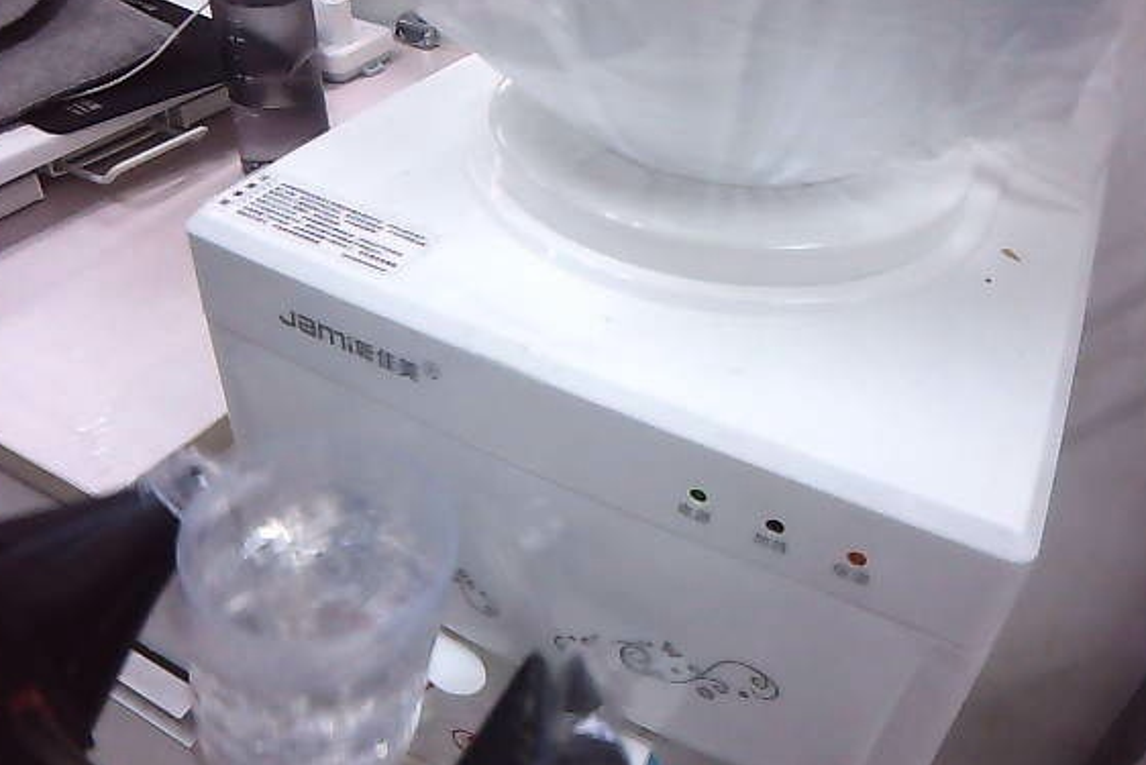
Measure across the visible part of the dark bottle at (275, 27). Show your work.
Physical size ≈ 6.6 cm
Edge pixels: (220, 39), (314, 19)
Size in pixels = √((314 − 220)² + (39 − 19)²) = 96 px
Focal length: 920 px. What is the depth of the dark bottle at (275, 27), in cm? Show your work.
Distance from the camera = focal length × physical size ÷ size in pixels = 920 × 6.6 ÷ 96 = 63.2 cm
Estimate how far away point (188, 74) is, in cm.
73.4
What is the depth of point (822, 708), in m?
0.303
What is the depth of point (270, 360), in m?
0.342
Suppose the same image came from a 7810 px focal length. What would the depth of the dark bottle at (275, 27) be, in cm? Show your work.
Distance from the camera = focal length × physical size ÷ size in pixels = 7810 × 6.6 ÷ 96 = 536.9 cm
